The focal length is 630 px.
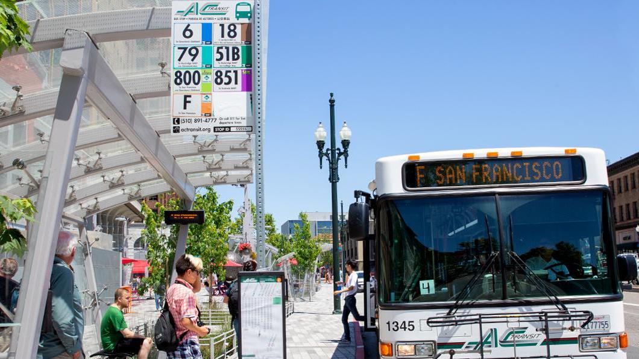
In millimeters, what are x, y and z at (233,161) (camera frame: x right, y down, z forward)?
(-2057, -440, 15008)

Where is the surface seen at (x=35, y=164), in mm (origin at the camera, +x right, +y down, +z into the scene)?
(-5338, -289, 11797)

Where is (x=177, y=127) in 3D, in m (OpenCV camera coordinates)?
(-1.81, -0.66, 7.99)

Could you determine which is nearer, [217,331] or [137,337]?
[137,337]

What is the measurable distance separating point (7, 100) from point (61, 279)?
4.14 meters

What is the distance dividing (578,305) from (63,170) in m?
5.43

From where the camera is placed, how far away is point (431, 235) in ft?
22.3

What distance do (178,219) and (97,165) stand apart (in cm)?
219

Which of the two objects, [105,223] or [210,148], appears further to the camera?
[105,223]

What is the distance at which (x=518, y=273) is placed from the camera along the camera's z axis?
21.9ft

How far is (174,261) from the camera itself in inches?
754

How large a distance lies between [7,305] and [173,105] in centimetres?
318

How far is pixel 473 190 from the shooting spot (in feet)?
22.9

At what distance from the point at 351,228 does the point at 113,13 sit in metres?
3.87

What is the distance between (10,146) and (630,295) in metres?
32.6

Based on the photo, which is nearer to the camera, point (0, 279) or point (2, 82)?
point (0, 279)

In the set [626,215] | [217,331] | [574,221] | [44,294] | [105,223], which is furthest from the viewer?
[626,215]

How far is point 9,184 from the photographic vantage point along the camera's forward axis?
11828 mm

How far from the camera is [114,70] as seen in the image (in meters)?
9.18

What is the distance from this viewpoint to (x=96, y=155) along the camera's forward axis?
12742 millimetres

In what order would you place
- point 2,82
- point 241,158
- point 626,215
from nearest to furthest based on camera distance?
point 2,82 < point 241,158 < point 626,215

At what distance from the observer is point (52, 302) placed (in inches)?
229

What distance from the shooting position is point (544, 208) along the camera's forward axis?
688 centimetres
